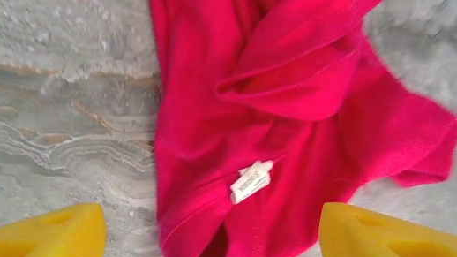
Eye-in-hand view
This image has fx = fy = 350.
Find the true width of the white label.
0.015 metres
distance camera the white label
0.184 metres
